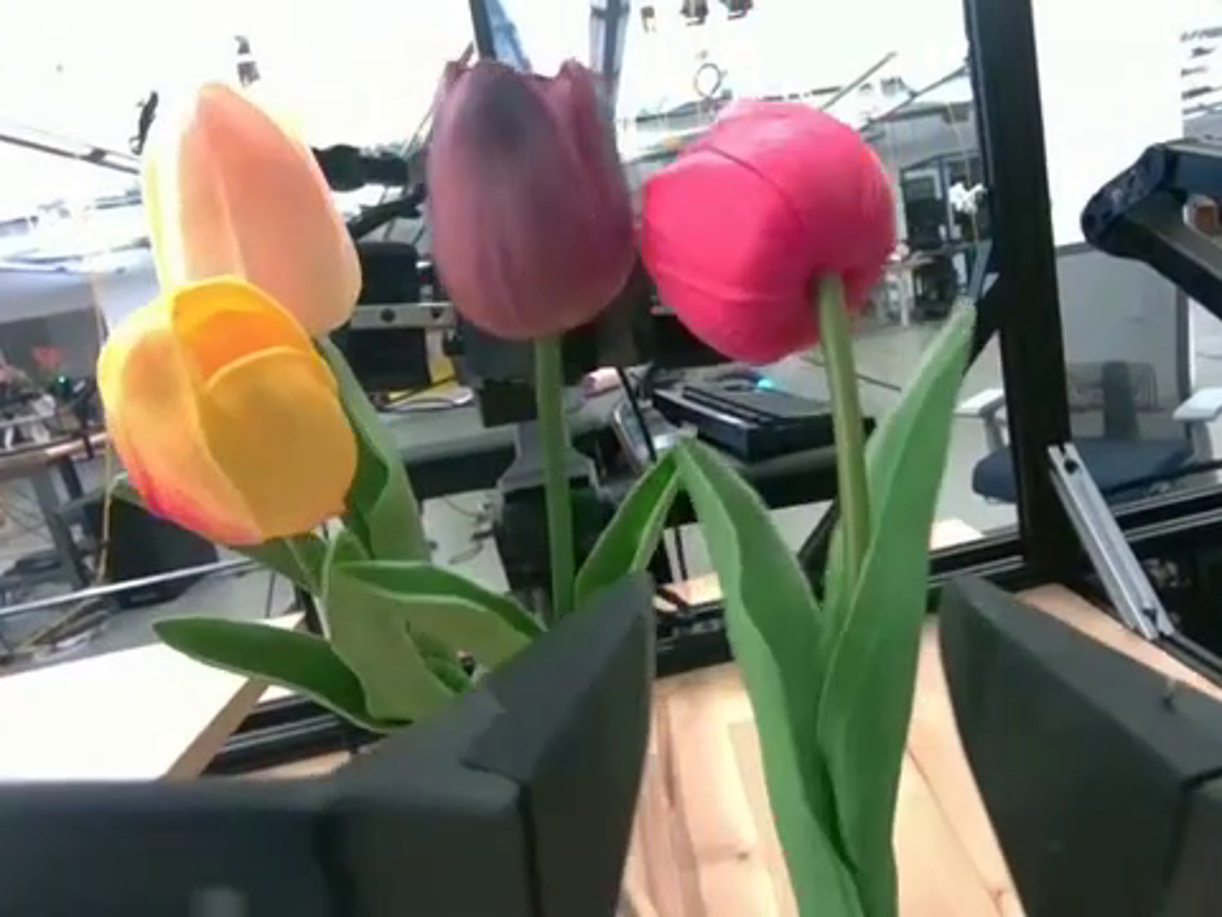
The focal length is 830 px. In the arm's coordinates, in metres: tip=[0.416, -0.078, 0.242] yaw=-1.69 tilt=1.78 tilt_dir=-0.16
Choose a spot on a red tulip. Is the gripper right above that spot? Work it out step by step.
Red tulip: pixel (765, 225)
Spot straight below the gripper: (840, 858)
Offset right in the image ≈ 0.004 m
Offset up in the image ≈ 0.022 m
Image right, in the arm's axes = (cos(yaw), sin(yaw)) = (cos(-1.69), sin(-1.69)) = (-0.119, -0.993)
Image up, in the arm's axes = (-sin(yaw), cos(yaw)) = (0.993, -0.119)
Move = offset right * image right + offset up * image up = 0.004 * (-0.119, -0.993) + 0.022 * (0.993, -0.119) = (0.021, -0.007) m
Target = tip + move = (0.416, -0.078) + (0.021, -0.007) = (0.437, -0.085) m
Distance to move = sqrt(0.021^2 + (-0.007)^2) = 0.022 m
Lined up (within 0.02 m)? 0.022 >= 0.02, so no
